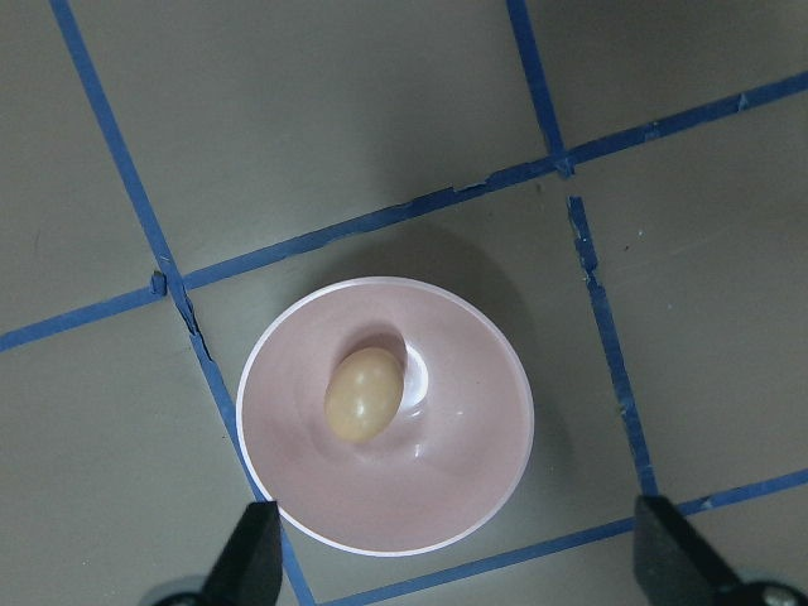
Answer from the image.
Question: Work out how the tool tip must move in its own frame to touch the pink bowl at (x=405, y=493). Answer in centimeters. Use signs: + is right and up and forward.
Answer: -1.5, -7.1, 17.2

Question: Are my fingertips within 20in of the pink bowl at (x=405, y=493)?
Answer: yes

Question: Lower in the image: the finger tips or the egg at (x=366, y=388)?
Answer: the finger tips

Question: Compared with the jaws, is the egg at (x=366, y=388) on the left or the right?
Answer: left

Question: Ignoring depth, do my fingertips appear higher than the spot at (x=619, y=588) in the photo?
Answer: yes

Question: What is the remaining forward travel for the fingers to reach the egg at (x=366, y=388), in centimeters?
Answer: 17.0

